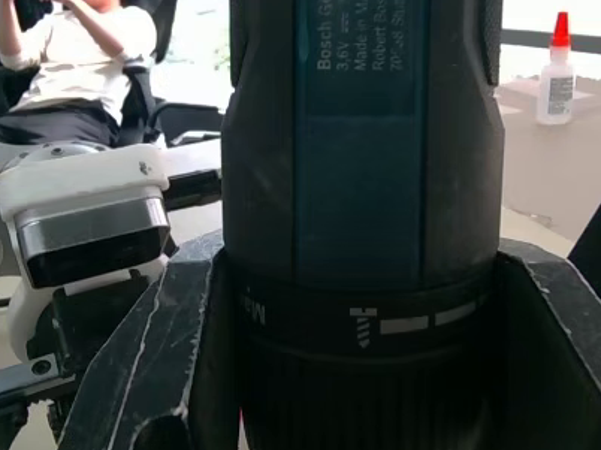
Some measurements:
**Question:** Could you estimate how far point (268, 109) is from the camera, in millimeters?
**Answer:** 69

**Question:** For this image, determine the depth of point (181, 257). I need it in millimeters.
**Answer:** 83

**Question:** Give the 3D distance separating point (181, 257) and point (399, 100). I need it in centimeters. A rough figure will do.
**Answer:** 4

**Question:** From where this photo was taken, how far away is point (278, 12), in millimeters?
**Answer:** 66

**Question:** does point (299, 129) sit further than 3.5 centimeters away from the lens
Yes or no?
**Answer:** yes

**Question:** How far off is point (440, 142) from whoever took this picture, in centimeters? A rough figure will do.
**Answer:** 7

